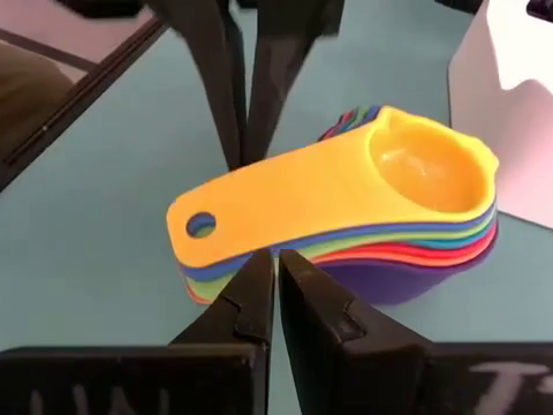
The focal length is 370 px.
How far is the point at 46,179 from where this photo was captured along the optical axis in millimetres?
193

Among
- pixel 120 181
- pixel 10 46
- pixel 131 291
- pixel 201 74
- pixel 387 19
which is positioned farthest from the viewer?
pixel 387 19

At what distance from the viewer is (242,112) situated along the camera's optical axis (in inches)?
6.08

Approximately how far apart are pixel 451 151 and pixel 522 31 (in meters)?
0.238

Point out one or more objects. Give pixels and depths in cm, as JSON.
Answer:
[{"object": "handles", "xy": [227, 248], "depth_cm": 12.8}]

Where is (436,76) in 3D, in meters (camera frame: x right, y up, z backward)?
(0.140, 0.115, -0.340)

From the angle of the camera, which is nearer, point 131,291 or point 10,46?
point 131,291

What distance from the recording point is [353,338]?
61 mm

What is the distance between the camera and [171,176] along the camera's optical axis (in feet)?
0.697

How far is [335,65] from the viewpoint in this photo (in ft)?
1.049

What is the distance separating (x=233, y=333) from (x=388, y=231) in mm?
91

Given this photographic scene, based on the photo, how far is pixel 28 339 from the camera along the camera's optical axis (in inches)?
5.81

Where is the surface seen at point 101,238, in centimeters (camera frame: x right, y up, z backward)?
(-8.7, -1.5, -18.1)

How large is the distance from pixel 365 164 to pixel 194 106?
0.150 meters

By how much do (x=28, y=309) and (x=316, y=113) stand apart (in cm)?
21.3

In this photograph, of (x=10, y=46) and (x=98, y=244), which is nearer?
(x=98, y=244)

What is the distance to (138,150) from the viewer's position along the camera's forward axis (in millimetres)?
219

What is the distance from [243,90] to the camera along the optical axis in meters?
0.154
